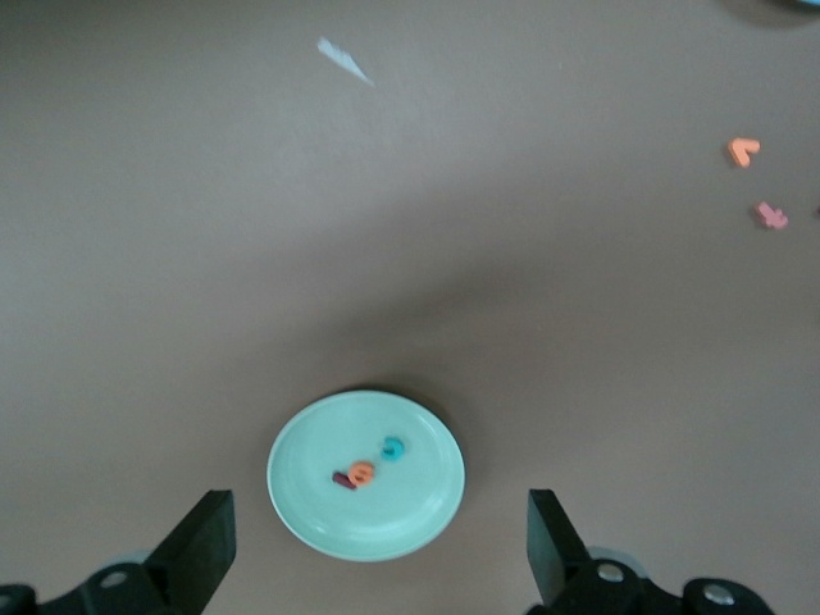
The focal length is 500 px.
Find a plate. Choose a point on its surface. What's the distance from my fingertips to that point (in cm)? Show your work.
Where the fingertips would meet: at (382, 500), depth ≈ 16.4 cm
Plate: at (377, 522), depth ≈ 53.4 cm
Forward = object depth - fingertip depth = 53.4 - 16.4 = 37.0 cm
Right of the fingertips ≈ -2.9 cm
Down from the fingertips ≈ 16.3 cm
Distance = √(forward² + right² + down²) = √(37.0² + (-2.9)² + 16.3²) = 40.5 cm
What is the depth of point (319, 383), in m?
0.49
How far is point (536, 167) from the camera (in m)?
0.44
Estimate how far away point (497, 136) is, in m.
0.43
